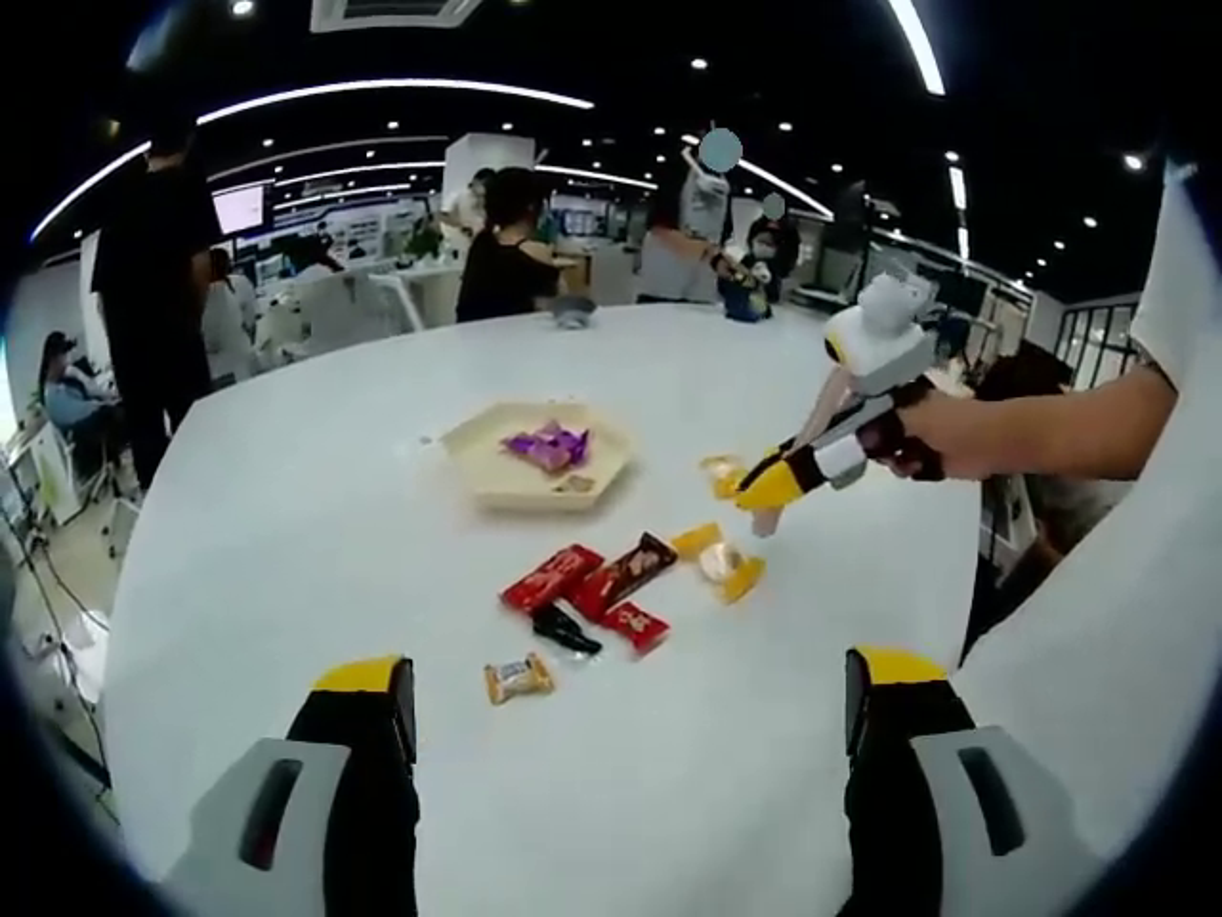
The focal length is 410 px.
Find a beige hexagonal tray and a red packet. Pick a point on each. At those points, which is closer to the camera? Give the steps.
Beige hexagonal tray: pixel (478, 463), depth ≈ 42.5 cm
Red packet: pixel (566, 568), depth ≈ 30.4 cm
Compare the depths: 30.4 < 42.5
Closer: red packet
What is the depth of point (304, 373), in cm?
65.0
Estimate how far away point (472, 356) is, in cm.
74.6
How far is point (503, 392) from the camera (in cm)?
60.5
